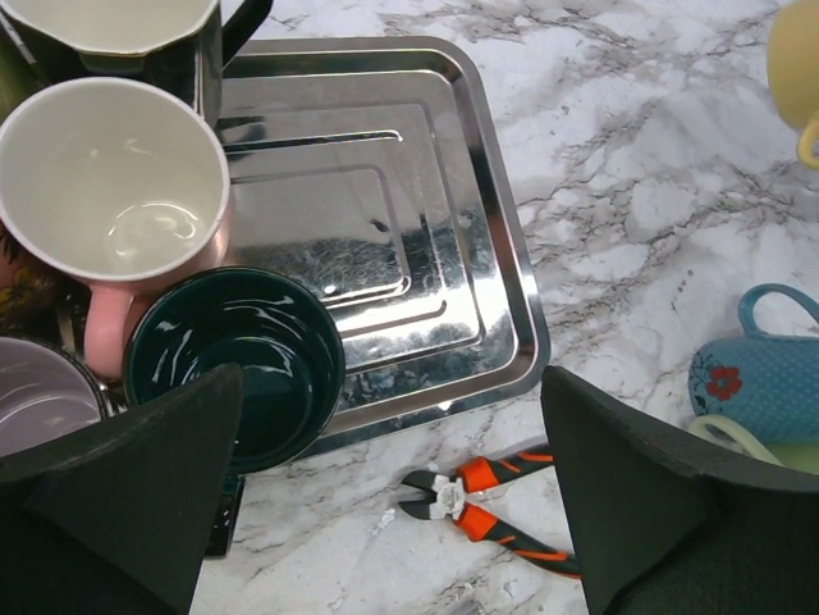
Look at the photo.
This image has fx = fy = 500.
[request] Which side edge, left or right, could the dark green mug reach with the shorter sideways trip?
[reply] left
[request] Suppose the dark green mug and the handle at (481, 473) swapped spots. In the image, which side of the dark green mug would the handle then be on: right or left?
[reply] left
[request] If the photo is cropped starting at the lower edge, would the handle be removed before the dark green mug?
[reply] yes
